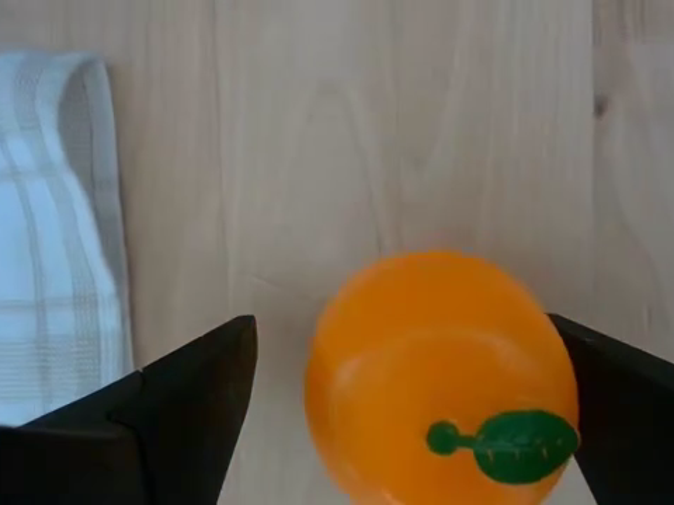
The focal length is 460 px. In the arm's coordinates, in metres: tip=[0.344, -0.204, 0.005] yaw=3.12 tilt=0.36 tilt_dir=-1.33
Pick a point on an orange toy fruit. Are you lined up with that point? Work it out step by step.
Orange toy fruit: at (440, 378)
Spot straight below the gripper: (384, 336)
Offset right in the picture: about 0.008 m
Offset up in the picture: about 0.001 m
Picture right, in the arm's axes = (cos(yaw), sin(yaw)) = (cos(3.12), sin(3.12)) = (-1.000, 0.022)
Picture up, in the arm's axes = (-sin(yaw), cos(yaw)) = (-0.022, -1.000)
Move = offset right * picture right + offset up * picture up = 0.008 * (-1.000, 0.022) + 0.001 * (-0.022, -1.000) = (-0.008, -0.001) m
Goal = tip + move = (0.344, -0.204) + (-0.008, -0.001) = (0.336, -0.205) m
Length of the move = sqrt((-0.008)^2 + (-0.001)^2) = 0.008 m
Lined up (within 0.02 m)? 0.008 < 0.02, so yes
